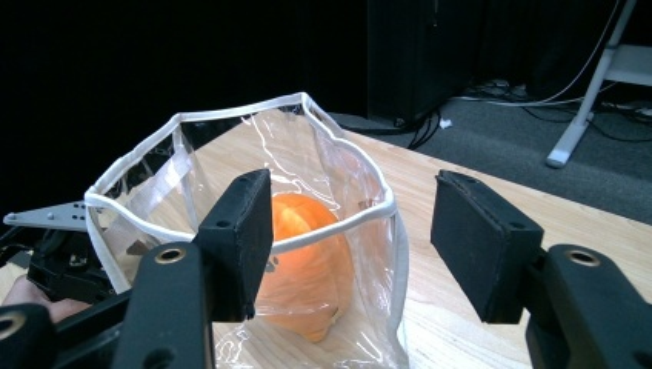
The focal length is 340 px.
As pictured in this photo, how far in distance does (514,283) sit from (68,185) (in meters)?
1.225

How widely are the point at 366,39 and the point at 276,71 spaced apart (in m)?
0.403

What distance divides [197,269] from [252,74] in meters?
1.386

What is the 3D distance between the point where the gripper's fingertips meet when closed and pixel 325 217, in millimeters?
204

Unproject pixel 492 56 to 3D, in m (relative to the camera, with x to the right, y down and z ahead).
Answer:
(0.963, -0.737, 1.910)

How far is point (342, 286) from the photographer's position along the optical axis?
30.7 centimetres

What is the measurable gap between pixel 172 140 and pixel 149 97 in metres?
0.823

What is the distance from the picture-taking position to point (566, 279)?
0.060 meters

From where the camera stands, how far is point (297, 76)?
1.524 meters

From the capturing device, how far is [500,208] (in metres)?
0.080

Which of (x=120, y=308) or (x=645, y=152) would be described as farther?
(x=645, y=152)

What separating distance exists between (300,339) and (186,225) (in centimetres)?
20.7

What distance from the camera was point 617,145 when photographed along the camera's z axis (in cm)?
144.9

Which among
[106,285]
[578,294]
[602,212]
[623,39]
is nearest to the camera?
[578,294]

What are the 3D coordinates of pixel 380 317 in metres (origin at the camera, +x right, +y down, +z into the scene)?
(0.059, 0.142, 0.354)

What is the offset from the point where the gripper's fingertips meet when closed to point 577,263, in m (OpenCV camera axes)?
(0.040, 0.009, -0.048)

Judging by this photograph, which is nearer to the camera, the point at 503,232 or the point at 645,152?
the point at 503,232

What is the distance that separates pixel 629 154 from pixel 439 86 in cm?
85.4

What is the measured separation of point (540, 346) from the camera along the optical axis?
67 mm

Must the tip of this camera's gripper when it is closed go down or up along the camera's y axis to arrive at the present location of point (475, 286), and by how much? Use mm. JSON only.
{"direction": "down", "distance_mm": 19}

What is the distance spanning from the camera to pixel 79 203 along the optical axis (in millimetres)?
363

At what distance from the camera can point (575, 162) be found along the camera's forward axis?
1.400 m

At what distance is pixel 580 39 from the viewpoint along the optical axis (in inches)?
61.25

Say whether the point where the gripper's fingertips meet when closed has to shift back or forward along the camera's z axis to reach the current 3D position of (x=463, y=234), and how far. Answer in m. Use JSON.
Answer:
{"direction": "back", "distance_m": 0.024}

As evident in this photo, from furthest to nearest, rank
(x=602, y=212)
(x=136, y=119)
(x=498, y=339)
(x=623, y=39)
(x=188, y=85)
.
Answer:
(x=623, y=39) > (x=188, y=85) > (x=136, y=119) > (x=602, y=212) > (x=498, y=339)

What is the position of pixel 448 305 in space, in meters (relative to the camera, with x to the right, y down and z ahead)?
(0.131, 0.129, 0.355)

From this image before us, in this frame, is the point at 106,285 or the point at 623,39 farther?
the point at 623,39
